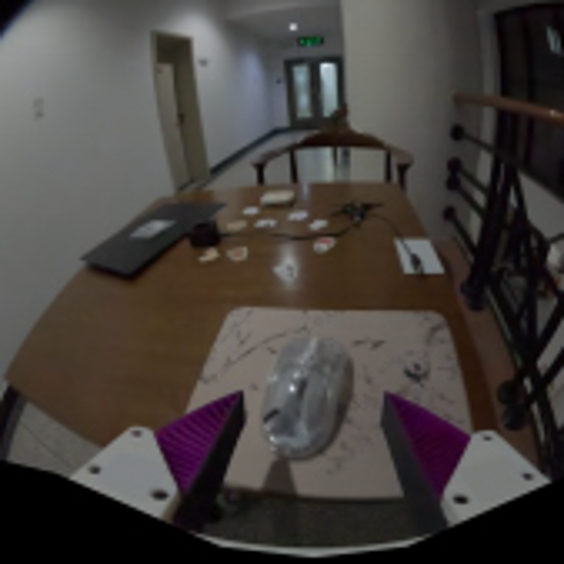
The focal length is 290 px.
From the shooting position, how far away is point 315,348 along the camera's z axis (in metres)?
0.214

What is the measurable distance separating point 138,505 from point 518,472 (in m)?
0.119

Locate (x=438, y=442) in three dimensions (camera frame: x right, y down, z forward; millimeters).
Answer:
(61, 64, 91)

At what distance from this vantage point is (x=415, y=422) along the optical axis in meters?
0.109

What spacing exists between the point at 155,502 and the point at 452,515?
0.274ft

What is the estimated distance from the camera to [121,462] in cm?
7.3

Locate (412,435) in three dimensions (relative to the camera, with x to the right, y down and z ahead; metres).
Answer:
(0.052, 0.063, 0.099)

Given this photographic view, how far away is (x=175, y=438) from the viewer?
0.327ft

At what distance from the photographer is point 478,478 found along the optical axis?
0.195 feet

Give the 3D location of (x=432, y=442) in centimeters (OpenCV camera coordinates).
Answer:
(5.8, 6.4, 9.2)

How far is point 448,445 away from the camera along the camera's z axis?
0.087m

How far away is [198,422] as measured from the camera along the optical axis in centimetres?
11.4

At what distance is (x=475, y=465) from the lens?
6.7cm

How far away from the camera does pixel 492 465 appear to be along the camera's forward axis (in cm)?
6.3
